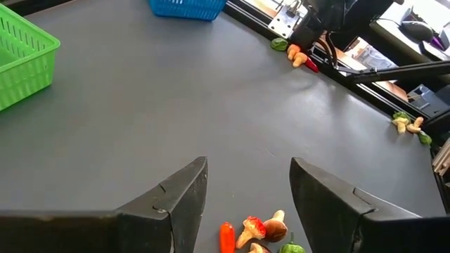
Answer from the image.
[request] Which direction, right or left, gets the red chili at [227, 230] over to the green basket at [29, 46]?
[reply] Left
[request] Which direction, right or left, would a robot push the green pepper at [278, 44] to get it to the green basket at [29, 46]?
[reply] Left
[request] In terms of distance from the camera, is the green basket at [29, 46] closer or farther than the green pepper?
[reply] Closer
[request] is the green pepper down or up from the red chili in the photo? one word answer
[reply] Up
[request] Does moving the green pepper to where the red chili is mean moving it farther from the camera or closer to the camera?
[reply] Closer
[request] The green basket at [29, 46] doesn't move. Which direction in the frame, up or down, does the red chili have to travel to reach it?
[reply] Up
